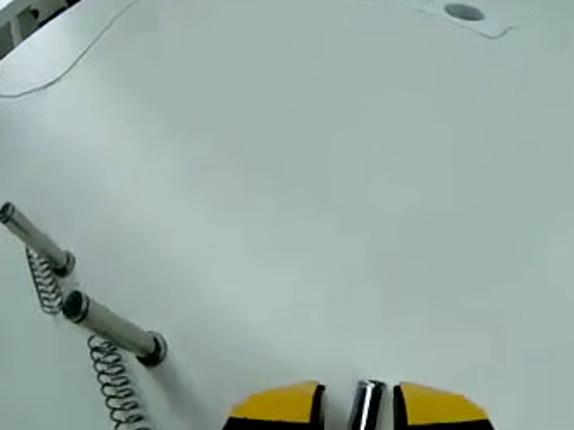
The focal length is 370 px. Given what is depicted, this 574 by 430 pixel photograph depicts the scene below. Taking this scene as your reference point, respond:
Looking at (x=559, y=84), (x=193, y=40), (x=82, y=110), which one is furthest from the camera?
(x=193, y=40)

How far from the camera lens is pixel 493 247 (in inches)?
6.00

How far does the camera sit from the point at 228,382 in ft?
0.466

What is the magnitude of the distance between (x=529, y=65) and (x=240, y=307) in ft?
0.906

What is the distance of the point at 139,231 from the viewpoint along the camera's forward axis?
19.5 cm

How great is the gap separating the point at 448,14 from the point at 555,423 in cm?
33.8

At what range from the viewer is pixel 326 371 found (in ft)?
0.451

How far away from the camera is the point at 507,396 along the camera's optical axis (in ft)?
0.376

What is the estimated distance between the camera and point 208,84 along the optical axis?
26.4cm

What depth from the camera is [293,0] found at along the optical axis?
1.098 feet

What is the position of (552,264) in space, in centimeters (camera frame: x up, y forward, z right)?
(-2.5, 14.1, 12.6)

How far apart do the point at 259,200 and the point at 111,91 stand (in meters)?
0.207

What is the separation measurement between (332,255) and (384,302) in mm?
33

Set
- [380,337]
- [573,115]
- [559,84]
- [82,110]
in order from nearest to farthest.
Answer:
[380,337] < [573,115] < [559,84] < [82,110]

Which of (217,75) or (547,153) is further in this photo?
(217,75)

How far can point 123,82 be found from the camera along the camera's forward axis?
296 mm

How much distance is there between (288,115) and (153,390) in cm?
17.5

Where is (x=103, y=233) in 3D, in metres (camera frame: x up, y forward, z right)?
(-0.011, 0.200, -0.111)

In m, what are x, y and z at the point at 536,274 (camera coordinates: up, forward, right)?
(-0.029, 0.140, 0.115)

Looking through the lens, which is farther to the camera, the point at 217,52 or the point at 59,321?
the point at 217,52

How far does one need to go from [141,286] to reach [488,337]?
16.5cm

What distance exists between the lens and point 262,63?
10.55 inches

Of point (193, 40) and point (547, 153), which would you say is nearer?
point (547, 153)
